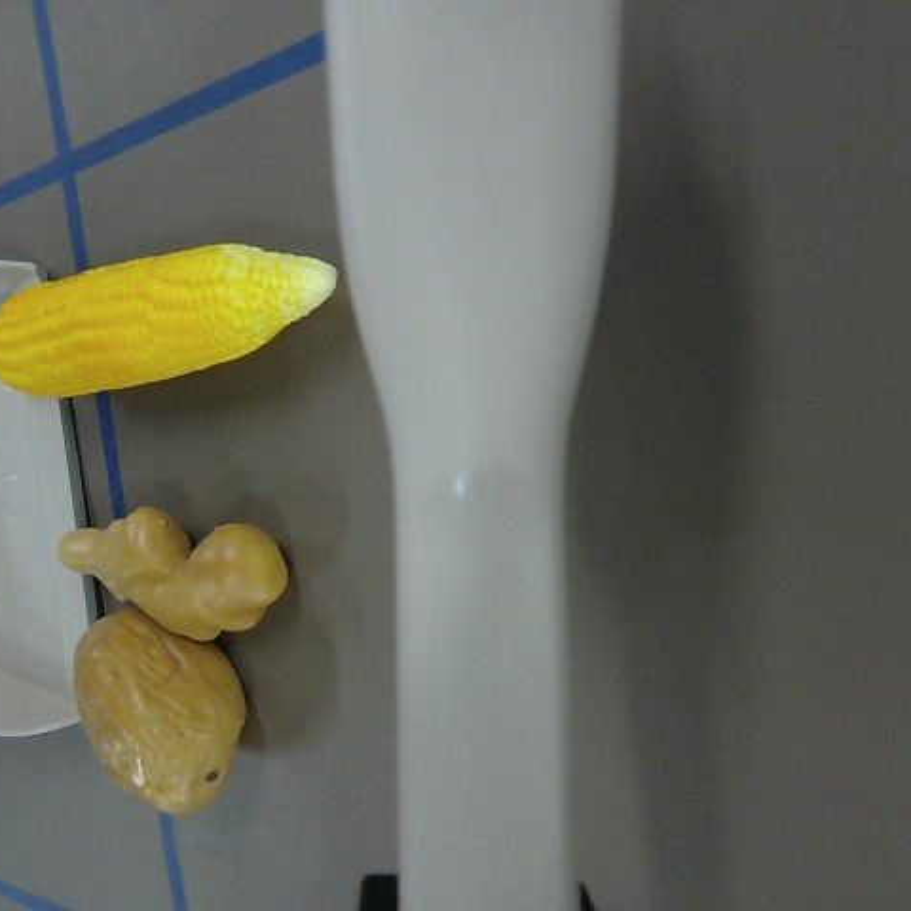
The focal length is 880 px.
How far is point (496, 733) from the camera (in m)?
0.12
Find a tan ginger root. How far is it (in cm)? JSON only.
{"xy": [217, 587], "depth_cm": 34.5}
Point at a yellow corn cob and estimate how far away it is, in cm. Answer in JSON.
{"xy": [154, 317], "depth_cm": 31.8}
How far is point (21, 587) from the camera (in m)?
0.47
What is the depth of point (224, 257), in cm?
30.7
